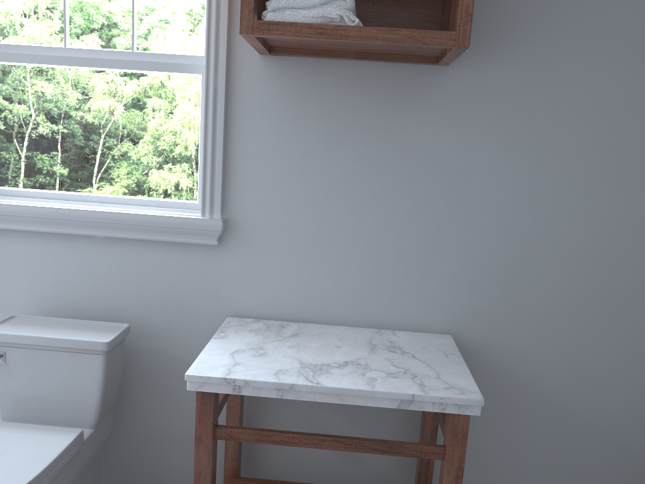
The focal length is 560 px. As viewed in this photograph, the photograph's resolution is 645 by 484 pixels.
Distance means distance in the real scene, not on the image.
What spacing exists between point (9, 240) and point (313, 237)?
3.76ft

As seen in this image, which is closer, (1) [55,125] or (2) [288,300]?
(2) [288,300]

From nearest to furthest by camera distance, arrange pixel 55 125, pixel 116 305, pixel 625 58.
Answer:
pixel 625 58 → pixel 116 305 → pixel 55 125

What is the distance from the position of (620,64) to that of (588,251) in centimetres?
64

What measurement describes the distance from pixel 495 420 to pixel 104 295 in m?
1.55

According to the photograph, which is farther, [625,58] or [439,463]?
[439,463]

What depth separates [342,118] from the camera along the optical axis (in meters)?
1.95

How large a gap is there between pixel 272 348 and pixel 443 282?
2.21 ft

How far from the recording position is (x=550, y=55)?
1.88 metres

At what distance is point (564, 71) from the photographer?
189 centimetres

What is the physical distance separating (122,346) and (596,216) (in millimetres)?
1742

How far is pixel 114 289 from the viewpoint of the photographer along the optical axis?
210 centimetres

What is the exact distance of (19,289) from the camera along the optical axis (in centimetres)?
212

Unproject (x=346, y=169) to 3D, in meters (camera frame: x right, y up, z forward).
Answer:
(0.08, 0.26, 1.98)

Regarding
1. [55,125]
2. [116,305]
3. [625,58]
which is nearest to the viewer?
[625,58]

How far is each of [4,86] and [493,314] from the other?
1385cm

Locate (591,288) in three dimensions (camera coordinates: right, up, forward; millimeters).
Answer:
(965, -168, 2002)

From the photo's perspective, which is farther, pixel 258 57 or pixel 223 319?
pixel 223 319

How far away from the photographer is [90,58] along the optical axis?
2.01m

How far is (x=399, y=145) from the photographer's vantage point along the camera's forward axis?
1.96 m

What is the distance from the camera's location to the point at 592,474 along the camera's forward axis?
83.4 inches

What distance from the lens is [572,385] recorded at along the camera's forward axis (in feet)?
6.77

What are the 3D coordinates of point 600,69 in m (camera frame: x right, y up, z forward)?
(0.94, 0.58, 1.88)
